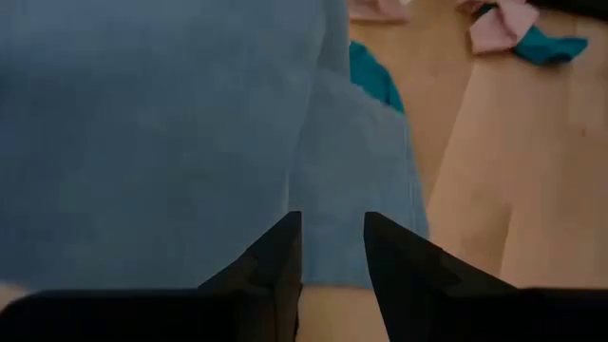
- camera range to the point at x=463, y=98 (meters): 0.422
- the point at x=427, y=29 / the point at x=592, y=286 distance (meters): 0.404
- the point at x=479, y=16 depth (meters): 0.500
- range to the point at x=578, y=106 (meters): 0.412
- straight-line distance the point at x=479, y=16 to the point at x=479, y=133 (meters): 0.241
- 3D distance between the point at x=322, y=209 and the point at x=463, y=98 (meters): 0.264
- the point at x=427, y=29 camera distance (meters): 0.493
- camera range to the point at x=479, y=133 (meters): 0.392
